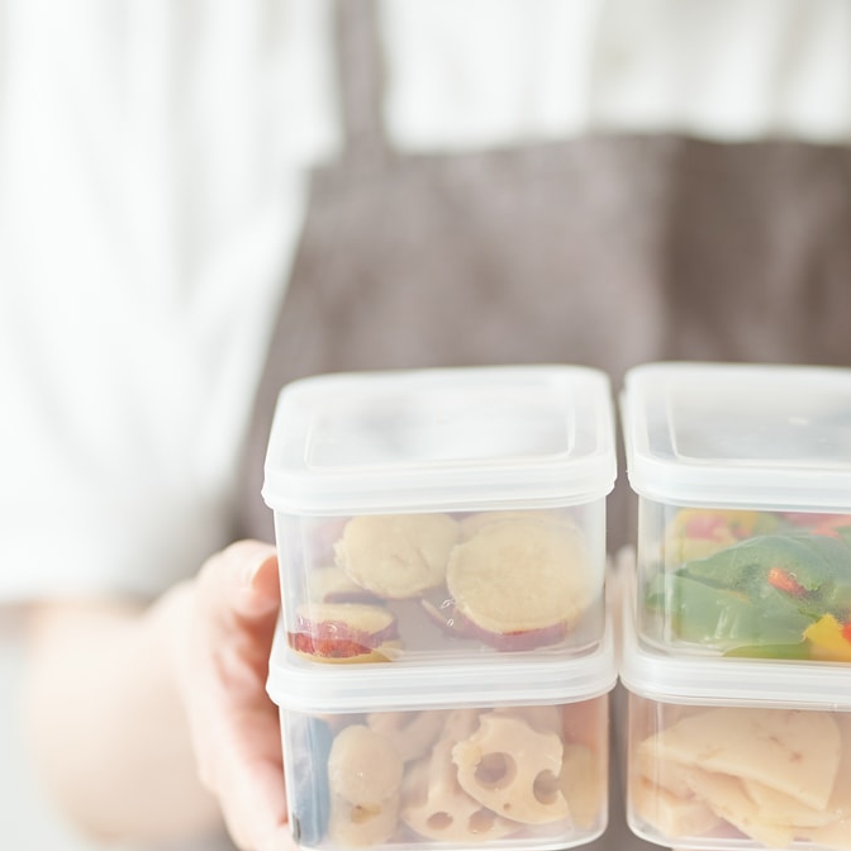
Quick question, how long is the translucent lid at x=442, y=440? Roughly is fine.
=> 10 centimeters
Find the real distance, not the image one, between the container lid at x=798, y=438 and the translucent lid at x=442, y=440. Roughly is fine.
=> 11 centimeters
